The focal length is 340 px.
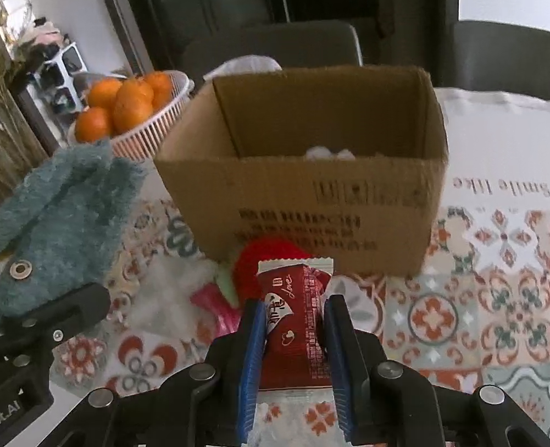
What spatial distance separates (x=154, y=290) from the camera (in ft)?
1.227

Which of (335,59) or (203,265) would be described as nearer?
(203,265)

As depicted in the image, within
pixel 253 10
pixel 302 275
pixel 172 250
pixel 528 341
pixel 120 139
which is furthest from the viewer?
pixel 253 10

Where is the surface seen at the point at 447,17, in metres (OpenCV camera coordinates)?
(0.674, -0.821, 1.034)

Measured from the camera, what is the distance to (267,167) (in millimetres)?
241

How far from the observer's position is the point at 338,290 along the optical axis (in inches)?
12.84

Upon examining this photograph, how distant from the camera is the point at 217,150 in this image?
1.259 feet

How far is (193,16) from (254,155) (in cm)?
139.0

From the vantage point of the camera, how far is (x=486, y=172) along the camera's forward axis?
383 mm

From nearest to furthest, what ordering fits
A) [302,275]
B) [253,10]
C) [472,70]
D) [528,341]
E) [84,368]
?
1. [302,275]
2. [528,341]
3. [84,368]
4. [472,70]
5. [253,10]

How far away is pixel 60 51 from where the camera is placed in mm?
1333

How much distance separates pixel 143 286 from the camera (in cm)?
38.1

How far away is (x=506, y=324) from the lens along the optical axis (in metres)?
0.257

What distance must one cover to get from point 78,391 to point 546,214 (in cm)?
59.1

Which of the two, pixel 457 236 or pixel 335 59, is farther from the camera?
pixel 335 59

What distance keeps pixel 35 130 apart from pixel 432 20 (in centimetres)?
220.3

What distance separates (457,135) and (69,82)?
5.979 ft

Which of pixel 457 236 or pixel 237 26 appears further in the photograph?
pixel 237 26

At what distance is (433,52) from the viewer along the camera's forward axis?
1.361 meters

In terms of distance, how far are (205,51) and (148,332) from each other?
0.554 meters

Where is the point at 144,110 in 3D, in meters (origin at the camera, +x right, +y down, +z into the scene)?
(-0.207, -0.176, 0.486)

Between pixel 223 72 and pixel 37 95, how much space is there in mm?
1703

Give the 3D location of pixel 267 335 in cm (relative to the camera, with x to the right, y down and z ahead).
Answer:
(-0.3, 3.9, 11.3)
